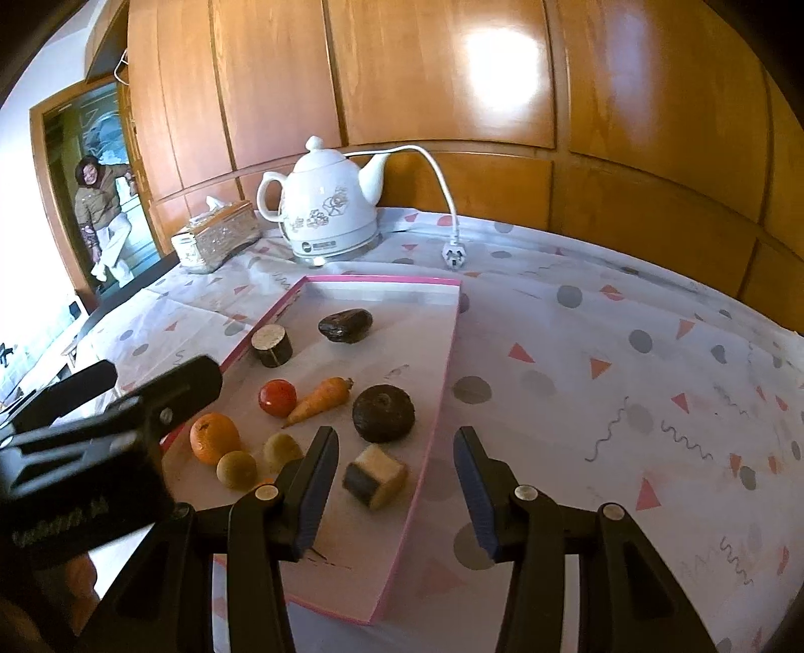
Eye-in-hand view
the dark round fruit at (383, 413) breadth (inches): 1.6
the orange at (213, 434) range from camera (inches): 7.0
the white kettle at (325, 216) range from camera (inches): 15.4
